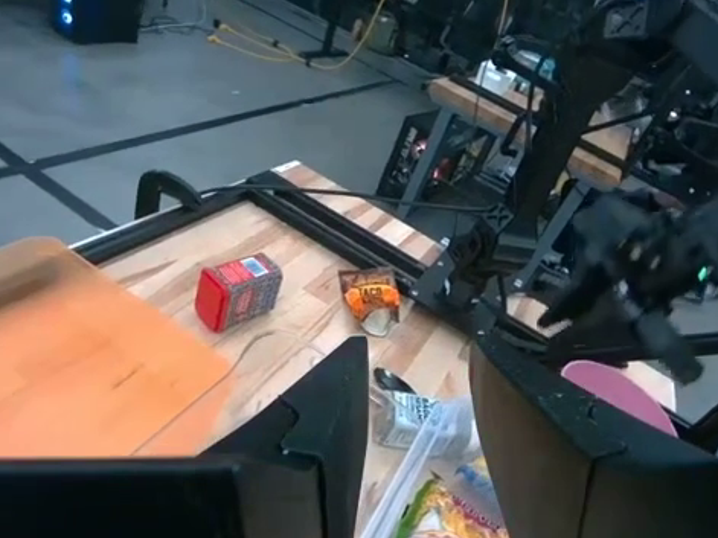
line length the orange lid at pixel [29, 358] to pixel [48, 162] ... 211.8 cm.
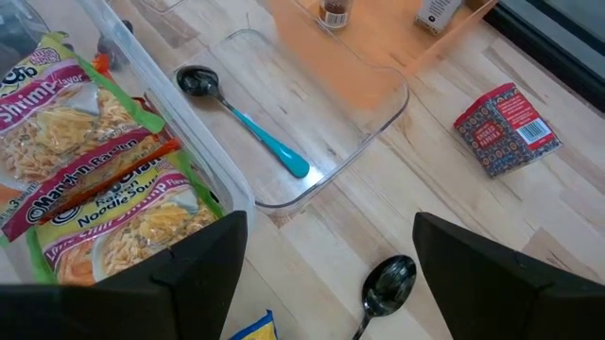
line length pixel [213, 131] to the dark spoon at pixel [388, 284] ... 24.9 cm.
